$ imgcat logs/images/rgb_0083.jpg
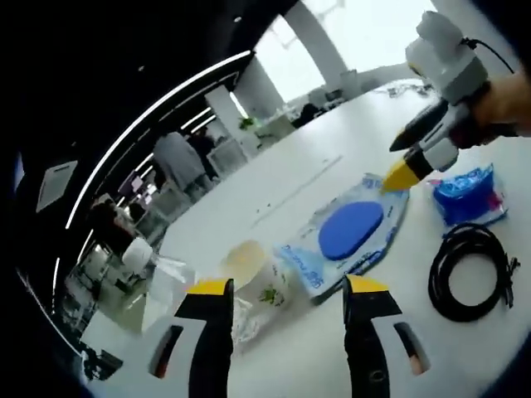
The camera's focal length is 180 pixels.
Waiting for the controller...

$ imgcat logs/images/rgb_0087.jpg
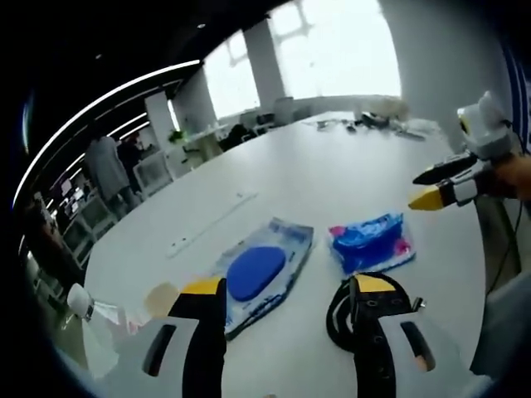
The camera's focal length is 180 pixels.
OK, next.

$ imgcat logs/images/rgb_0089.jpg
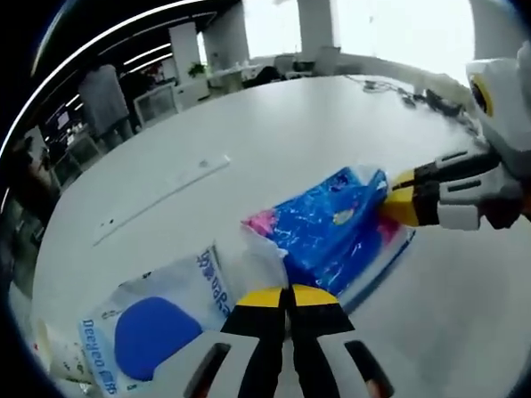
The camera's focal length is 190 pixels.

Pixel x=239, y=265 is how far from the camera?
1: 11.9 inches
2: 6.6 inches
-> 2
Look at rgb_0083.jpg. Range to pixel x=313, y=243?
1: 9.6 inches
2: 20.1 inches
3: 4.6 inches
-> 1
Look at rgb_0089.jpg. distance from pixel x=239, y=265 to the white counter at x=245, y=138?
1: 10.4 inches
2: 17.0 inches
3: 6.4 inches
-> 1
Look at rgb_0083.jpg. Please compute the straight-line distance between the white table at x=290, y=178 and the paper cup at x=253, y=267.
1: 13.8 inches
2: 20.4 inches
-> 1
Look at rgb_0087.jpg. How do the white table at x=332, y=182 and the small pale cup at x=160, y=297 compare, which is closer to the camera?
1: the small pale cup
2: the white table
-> 1
